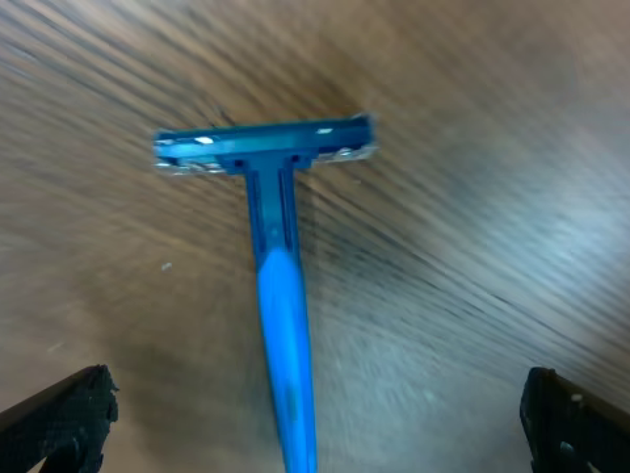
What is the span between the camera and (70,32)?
0.075 metres

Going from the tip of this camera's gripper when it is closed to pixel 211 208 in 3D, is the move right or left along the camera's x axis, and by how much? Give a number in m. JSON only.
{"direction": "left", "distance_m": 0.023}

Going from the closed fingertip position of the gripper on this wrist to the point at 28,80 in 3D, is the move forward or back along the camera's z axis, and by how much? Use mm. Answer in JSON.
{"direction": "back", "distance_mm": 17}

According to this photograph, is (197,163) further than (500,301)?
No

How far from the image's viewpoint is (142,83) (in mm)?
81

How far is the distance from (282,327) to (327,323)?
0.019m

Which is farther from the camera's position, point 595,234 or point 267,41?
point 595,234

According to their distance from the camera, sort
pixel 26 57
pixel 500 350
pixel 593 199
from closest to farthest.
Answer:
1. pixel 26 57
2. pixel 593 199
3. pixel 500 350

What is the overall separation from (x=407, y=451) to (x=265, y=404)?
5.5 cm

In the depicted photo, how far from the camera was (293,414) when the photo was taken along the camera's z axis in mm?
112

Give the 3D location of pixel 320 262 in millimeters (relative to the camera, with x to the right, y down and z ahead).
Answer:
(1, 6, 104)

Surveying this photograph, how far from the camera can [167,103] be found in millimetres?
83

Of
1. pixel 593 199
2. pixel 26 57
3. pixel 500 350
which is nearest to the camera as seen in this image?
pixel 26 57

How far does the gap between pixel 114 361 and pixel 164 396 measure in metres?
0.018

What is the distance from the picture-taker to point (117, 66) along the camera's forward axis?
79 millimetres

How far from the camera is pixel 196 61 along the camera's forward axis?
8.0cm

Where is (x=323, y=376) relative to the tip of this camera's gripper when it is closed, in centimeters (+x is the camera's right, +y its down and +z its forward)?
(0.3, 0.6, 2.8)

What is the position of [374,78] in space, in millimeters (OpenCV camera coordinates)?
(12, -31, 84)

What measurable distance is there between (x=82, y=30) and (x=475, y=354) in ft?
0.407

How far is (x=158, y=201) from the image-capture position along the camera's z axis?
0.303 feet

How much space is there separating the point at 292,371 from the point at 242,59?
0.071m

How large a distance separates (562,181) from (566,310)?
0.042m

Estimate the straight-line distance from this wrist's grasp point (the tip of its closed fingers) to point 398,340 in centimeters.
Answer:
3.4

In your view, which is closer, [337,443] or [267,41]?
[267,41]

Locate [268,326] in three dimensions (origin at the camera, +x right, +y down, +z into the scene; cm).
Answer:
(-1.1, 2.1, 10.0)

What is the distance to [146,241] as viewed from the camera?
97 millimetres

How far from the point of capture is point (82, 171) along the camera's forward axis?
0.088m
